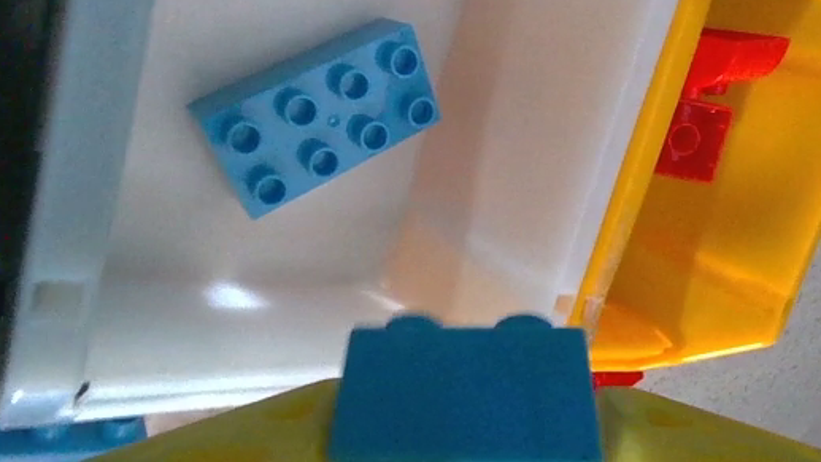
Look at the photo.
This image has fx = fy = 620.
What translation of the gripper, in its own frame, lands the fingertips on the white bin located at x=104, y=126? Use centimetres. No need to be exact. It's 6 cm left, 4 cm up and 2 cm forward in the gripper's frame.
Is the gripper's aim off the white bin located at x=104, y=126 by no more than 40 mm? No.
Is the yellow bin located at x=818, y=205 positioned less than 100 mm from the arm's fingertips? No.
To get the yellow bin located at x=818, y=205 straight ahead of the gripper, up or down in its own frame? It's down in the gripper's frame.
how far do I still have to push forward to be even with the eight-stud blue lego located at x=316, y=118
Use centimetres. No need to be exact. Around 9 cm forward.
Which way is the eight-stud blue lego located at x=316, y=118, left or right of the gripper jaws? Left, that's it.
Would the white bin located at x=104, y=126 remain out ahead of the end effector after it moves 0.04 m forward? No.
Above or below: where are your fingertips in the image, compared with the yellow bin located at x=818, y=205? The fingertips appear below the yellow bin located at x=818, y=205 in the image.
